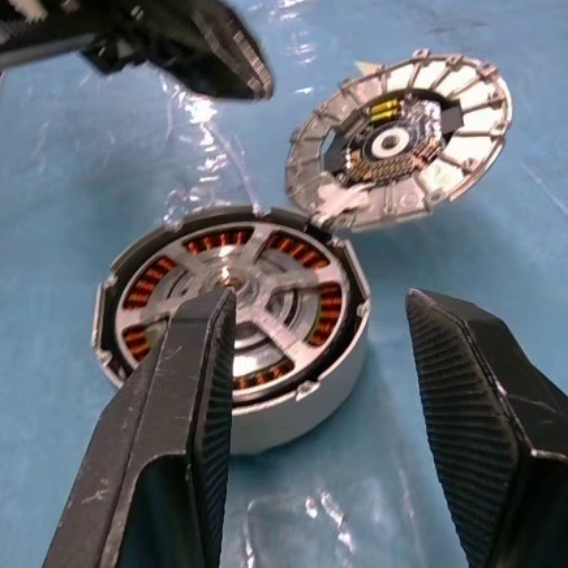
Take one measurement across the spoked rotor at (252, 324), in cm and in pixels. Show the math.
Physical size ≈ 9.5 cm
Opposite edges: (123, 251), (354, 382)
Size in pixels = √((354 − 123)² + (382 − 251)²) = 266 px
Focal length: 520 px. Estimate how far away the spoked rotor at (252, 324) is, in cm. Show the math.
Distance from the camera = focal length × physical size / size in pixels = 520 × 9.5 / 266 = 18.6 cm
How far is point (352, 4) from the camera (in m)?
0.444
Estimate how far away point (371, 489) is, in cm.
15.8
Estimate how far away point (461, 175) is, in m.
0.178
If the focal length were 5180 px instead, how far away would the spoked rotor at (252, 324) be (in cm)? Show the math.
Distance from the camera = focal length × physical size / size in pixels = 5180 × 9.5 / 266 = 185.0 cm
